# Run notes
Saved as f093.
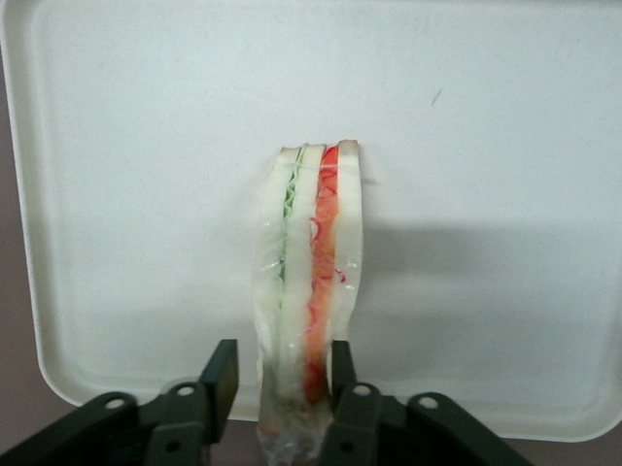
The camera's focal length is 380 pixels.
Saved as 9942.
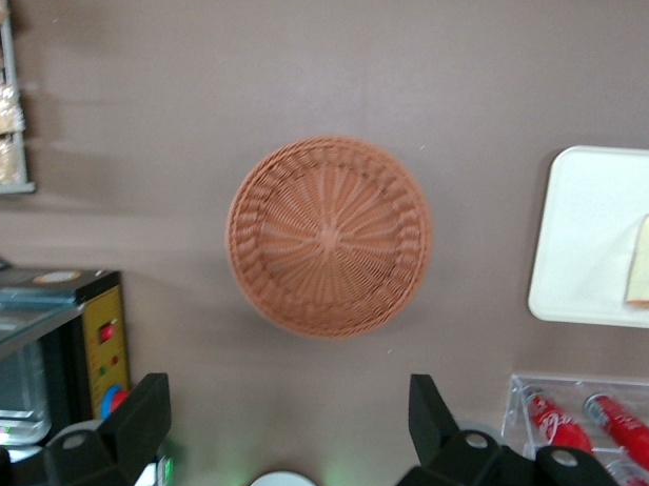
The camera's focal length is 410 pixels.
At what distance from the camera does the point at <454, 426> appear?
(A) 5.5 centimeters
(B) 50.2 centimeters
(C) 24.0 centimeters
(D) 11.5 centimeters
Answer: (D)
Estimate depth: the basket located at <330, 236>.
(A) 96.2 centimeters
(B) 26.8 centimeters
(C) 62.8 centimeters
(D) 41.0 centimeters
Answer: (C)
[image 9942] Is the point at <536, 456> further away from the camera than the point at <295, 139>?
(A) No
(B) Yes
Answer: (A)
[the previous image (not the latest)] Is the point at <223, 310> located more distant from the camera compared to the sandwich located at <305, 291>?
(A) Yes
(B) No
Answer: (A)
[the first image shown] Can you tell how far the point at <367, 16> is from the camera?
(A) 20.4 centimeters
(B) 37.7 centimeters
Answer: (A)
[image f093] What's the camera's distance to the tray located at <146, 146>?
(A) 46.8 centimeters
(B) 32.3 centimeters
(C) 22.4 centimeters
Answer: (C)
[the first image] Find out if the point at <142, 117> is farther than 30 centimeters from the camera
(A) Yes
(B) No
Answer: (B)
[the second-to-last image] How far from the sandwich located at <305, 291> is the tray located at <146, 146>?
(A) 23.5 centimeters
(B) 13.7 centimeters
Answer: (B)
